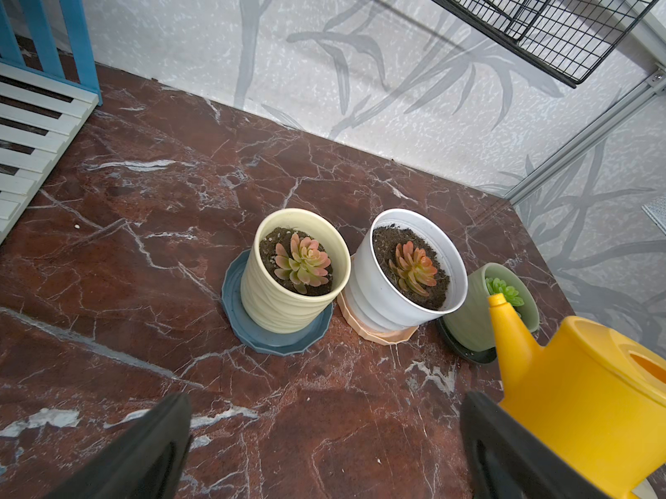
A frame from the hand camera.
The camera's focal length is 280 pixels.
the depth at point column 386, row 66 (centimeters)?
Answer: roughly 53.4cm
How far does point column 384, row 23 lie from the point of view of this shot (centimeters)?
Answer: roughly 48.0cm
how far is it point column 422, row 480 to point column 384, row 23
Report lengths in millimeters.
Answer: roughly 624mm
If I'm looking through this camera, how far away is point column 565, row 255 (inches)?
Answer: roughly 29.7in
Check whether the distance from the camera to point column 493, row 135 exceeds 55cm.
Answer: yes
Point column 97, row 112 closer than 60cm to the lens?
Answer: yes
